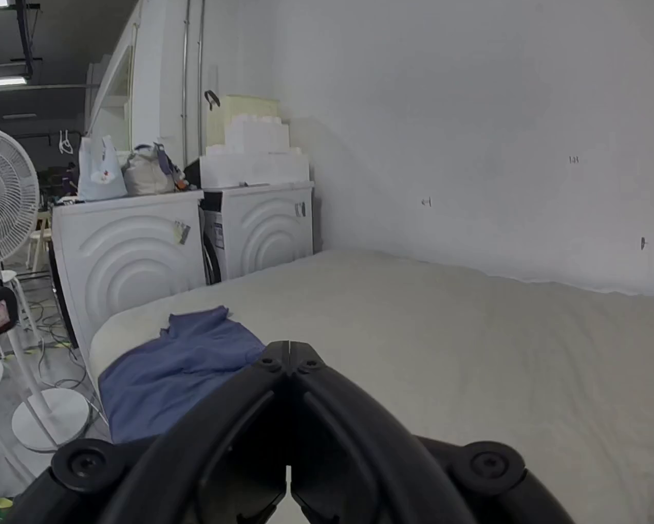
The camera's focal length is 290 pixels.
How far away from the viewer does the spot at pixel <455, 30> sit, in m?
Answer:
0.928 meters.
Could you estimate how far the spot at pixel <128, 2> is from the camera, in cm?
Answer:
250.5 centimeters.
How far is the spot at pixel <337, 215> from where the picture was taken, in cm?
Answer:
161.6 centimeters.
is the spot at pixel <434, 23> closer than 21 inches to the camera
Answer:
No.
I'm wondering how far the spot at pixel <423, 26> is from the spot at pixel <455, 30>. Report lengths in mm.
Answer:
164 millimeters.
